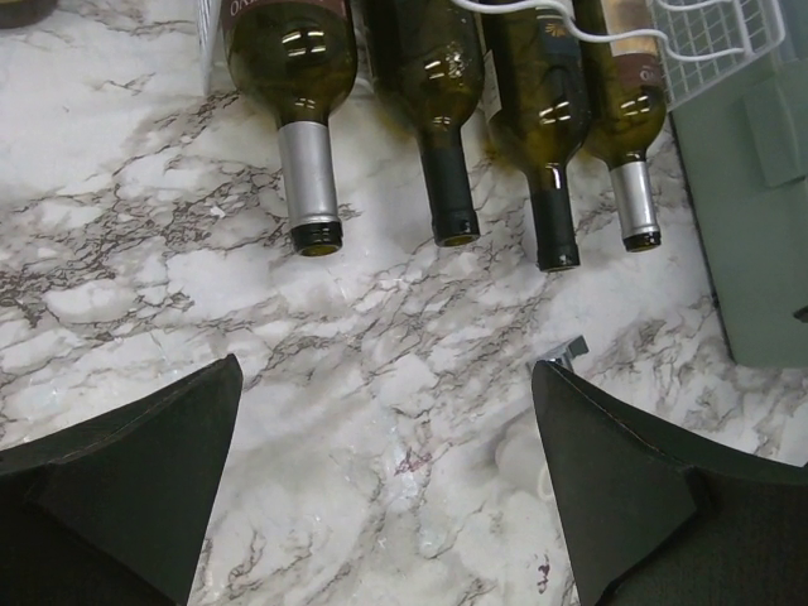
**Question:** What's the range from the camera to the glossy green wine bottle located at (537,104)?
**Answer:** 34.1 centimeters

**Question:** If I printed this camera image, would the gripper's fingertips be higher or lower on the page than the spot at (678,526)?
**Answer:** Higher

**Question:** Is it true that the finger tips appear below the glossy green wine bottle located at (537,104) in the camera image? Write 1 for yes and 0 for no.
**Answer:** 1

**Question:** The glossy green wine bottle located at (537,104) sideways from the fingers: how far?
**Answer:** Right 9.6 centimeters

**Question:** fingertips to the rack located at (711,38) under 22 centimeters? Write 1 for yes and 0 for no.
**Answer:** 0

